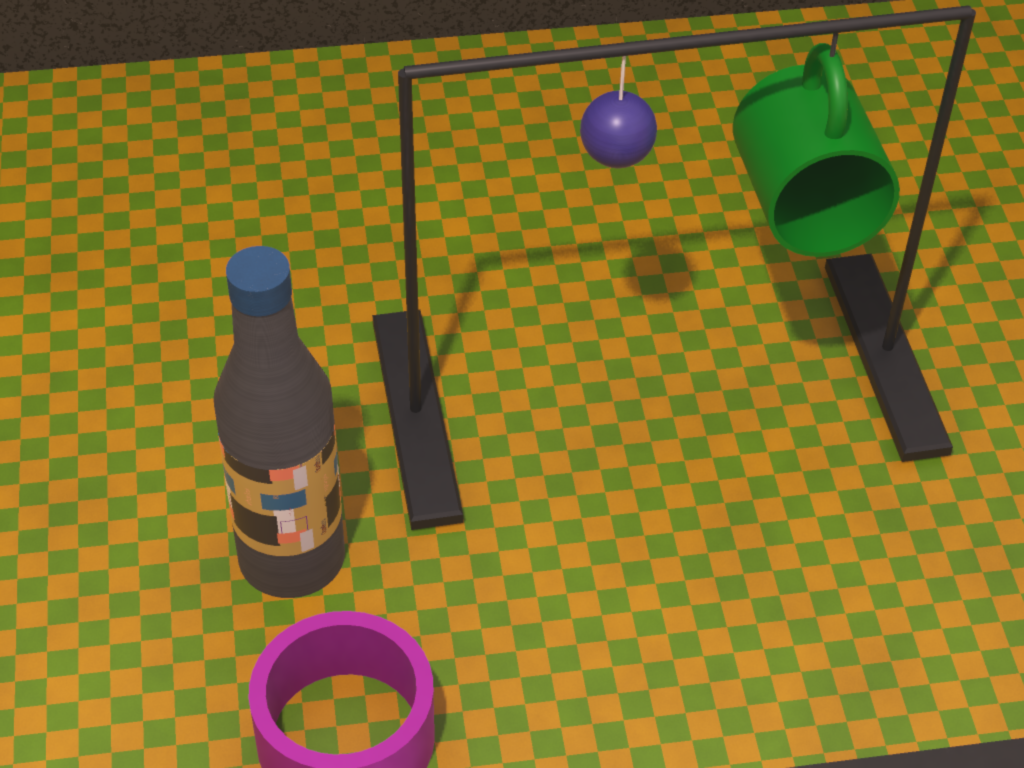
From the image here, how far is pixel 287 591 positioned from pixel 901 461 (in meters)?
0.37

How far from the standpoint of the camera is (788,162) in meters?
1.02

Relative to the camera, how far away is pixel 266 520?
3.376 feet

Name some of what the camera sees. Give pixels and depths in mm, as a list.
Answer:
- ball [618, 129]: 996 mm

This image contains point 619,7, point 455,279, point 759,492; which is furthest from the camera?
point 619,7

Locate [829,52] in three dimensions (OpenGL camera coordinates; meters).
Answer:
(0.163, 0.170, -1.006)

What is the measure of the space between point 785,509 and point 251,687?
33.0 centimetres

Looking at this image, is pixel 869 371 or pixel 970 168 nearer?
pixel 869 371

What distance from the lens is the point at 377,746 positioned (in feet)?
3.18

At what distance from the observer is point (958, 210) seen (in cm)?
129.0

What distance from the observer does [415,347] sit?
111.1cm

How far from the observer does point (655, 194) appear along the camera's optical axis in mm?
1295

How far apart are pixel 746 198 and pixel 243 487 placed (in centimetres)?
44.2

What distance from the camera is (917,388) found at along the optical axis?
1.17 m

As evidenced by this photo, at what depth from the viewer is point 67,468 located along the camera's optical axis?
3.737ft

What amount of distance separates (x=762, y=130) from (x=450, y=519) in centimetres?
27.8

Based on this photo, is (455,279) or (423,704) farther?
(455,279)

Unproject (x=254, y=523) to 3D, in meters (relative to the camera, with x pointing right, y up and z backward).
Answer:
(-0.136, -0.074, -1.035)
